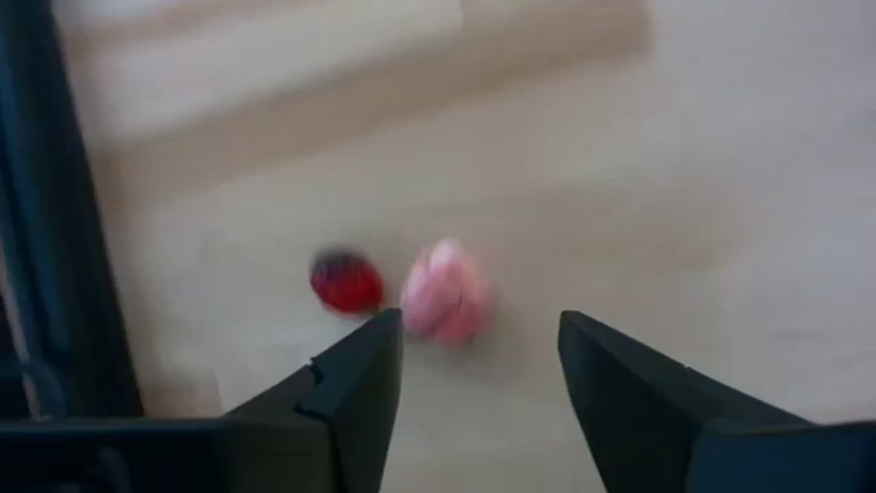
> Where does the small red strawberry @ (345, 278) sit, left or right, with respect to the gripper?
I'm going with left.
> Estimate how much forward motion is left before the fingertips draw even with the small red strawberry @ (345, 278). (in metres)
It's 0.036 metres.
